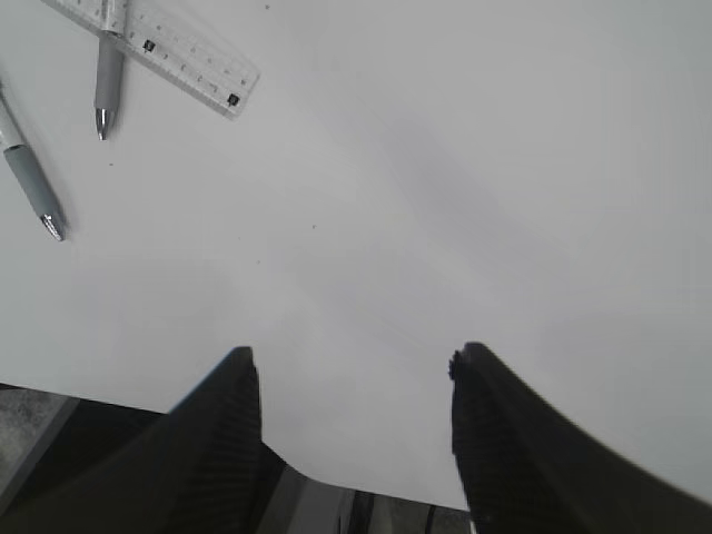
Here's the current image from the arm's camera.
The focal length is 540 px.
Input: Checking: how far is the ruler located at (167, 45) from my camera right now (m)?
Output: About 0.291 metres.
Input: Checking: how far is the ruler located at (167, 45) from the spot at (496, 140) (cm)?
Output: About 18.1 centimetres.
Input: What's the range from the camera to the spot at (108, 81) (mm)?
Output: About 293 millimetres.
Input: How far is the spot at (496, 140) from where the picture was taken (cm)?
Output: About 28.6 centimetres.
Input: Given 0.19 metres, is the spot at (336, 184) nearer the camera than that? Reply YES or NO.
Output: NO.
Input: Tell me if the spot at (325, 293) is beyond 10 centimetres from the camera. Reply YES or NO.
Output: YES.
